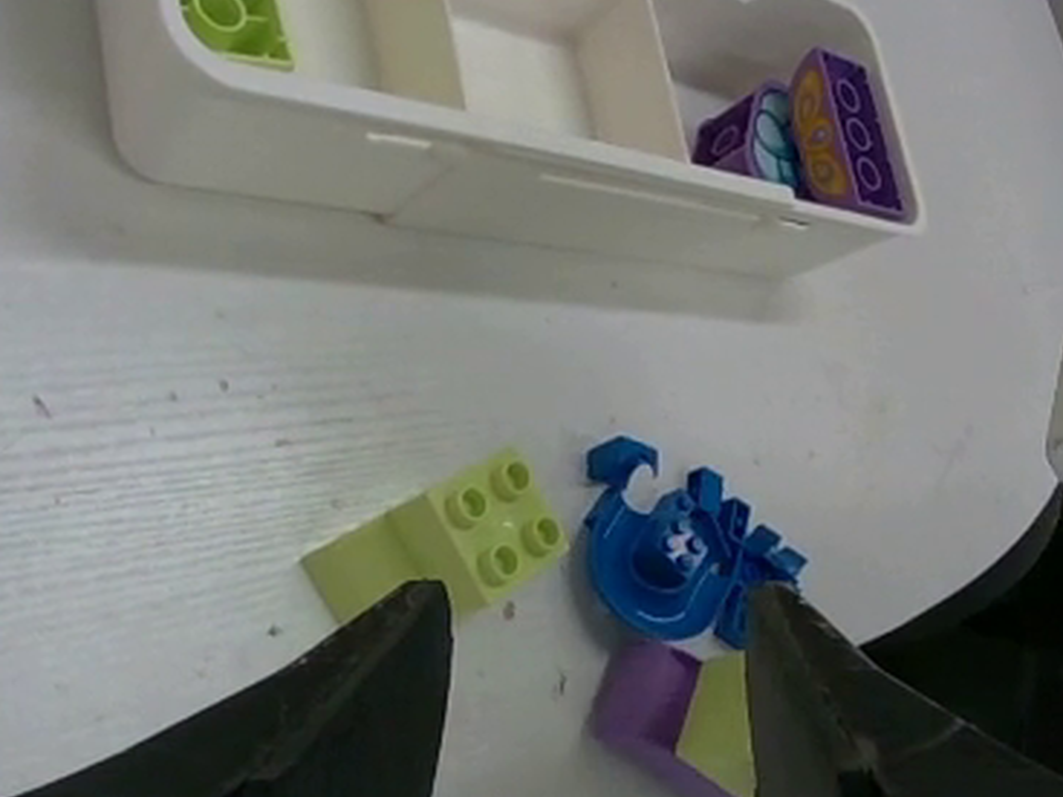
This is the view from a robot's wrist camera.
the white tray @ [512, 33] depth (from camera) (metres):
0.382
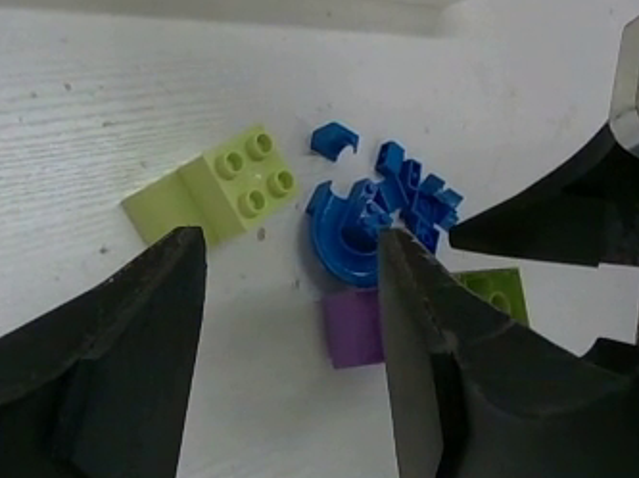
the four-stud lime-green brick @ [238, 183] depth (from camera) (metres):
0.272
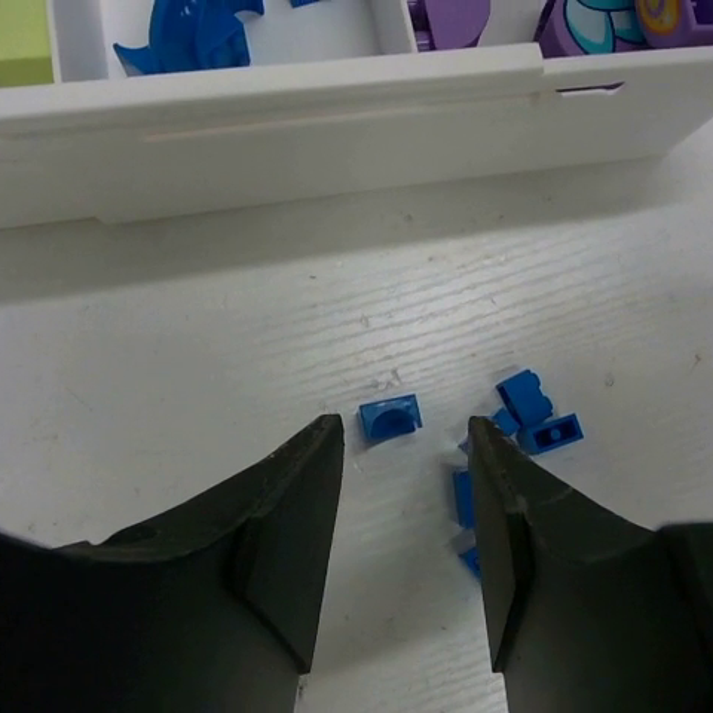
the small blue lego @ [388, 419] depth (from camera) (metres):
0.164
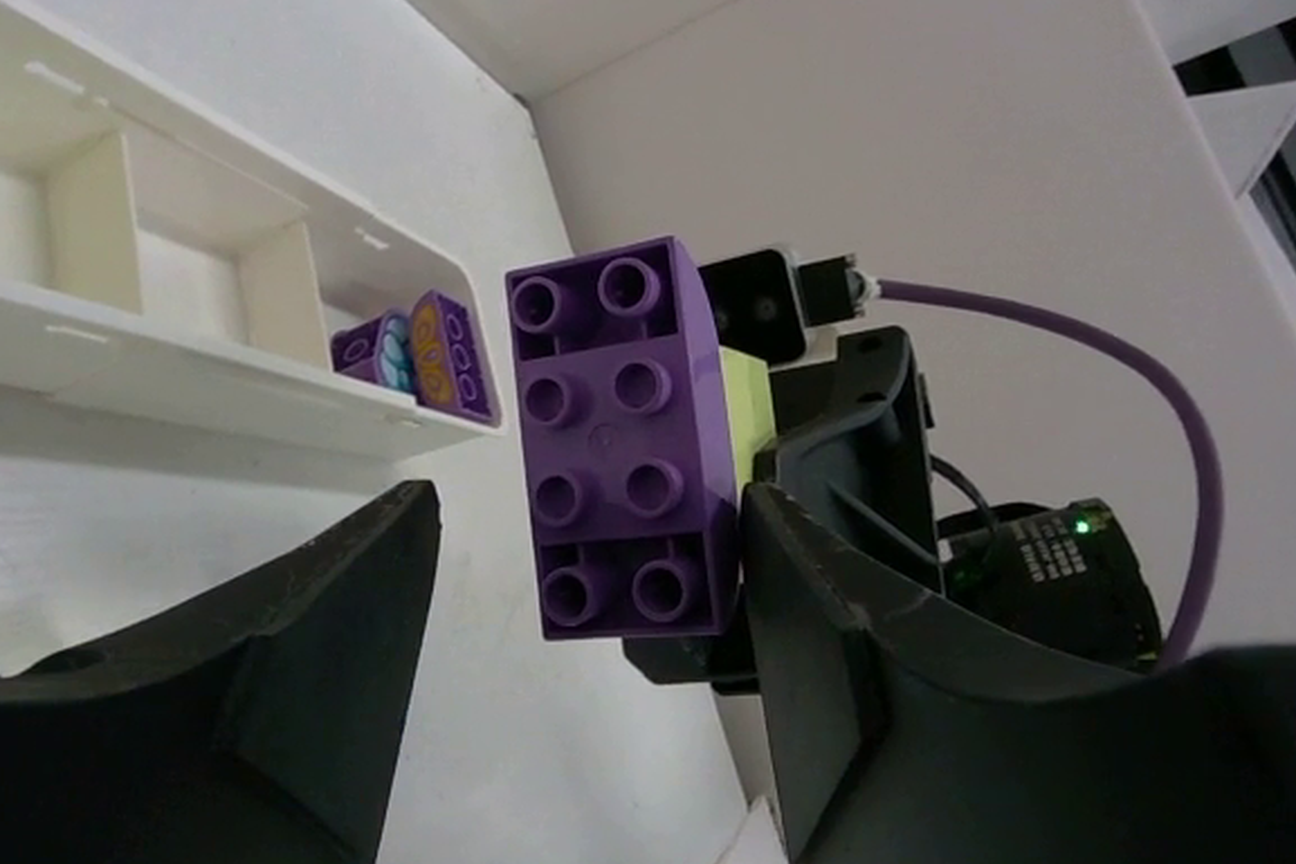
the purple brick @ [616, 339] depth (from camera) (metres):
0.148
